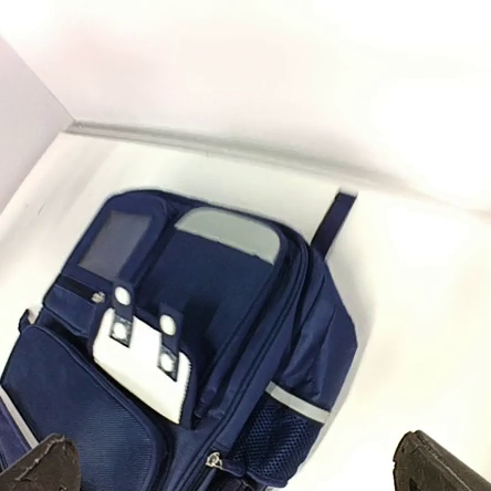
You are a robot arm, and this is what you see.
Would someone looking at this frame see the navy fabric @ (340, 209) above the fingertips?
Yes.

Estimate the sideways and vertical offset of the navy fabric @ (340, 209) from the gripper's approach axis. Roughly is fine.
Right: 12cm, then down: 5cm.

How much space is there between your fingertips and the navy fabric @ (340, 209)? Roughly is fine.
Approx. 40cm.

